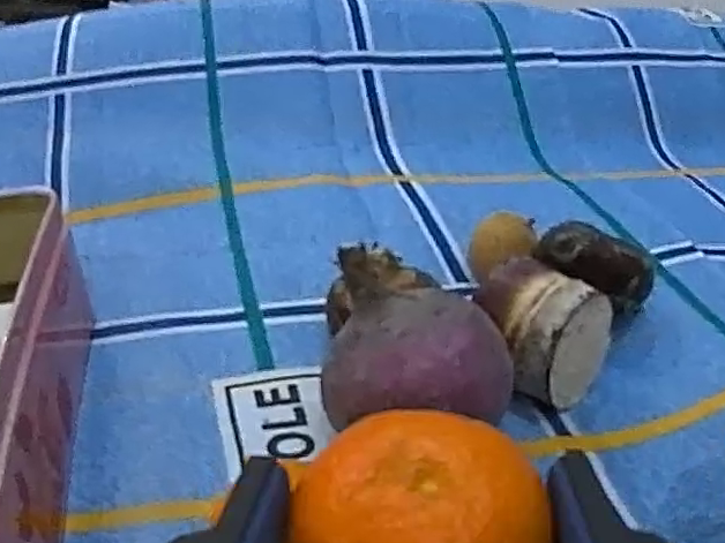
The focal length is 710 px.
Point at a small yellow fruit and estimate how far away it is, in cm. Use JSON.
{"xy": [502, 235], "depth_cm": 25.1}
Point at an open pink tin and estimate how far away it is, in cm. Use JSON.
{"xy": [34, 338], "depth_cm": 16.2}
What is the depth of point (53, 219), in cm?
19.3
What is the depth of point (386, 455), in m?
0.108
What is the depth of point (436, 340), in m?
0.166
